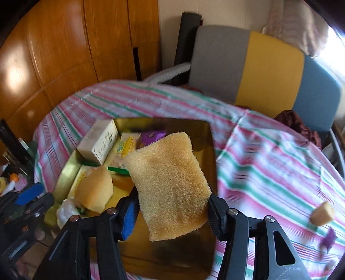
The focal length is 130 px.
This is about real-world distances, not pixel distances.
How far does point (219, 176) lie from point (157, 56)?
1.351m

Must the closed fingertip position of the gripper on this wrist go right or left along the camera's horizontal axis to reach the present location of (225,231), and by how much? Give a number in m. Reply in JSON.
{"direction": "right", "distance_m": 0.031}

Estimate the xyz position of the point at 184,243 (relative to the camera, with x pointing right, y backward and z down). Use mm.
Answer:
(18, -162, 138)

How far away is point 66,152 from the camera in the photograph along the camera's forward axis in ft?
0.965

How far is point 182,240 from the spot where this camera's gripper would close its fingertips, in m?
0.106

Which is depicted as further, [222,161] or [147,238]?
[222,161]

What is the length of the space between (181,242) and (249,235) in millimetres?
135

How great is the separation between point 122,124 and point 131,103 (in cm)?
16.1

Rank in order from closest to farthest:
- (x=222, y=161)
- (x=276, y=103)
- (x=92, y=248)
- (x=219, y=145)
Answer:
(x=92, y=248)
(x=222, y=161)
(x=219, y=145)
(x=276, y=103)

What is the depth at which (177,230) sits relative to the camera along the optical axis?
8.8 cm

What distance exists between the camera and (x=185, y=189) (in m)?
0.095

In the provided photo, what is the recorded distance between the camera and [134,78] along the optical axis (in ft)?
3.392

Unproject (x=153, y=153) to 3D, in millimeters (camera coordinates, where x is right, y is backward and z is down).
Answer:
(-15, -101, 2)

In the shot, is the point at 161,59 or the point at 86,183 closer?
the point at 86,183

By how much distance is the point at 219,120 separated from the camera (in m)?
0.339

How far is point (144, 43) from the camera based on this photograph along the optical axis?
89.7 cm

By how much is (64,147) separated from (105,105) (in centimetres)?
22.4

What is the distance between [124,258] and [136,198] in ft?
0.485

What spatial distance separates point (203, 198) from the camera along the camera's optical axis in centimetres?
9.3

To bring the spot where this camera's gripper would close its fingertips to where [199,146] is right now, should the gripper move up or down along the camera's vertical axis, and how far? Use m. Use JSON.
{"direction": "up", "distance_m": 0.046}

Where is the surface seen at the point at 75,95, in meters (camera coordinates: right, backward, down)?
(-0.585, -0.588, -0.336)

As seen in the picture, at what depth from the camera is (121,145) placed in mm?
258

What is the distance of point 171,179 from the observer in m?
0.097

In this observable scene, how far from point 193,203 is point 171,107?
1.132ft

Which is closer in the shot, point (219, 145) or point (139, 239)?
point (139, 239)

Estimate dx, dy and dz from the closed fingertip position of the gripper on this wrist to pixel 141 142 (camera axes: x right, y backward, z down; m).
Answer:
(-0.062, -0.133, -0.052)

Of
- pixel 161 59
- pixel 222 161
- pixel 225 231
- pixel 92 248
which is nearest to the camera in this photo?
pixel 225 231
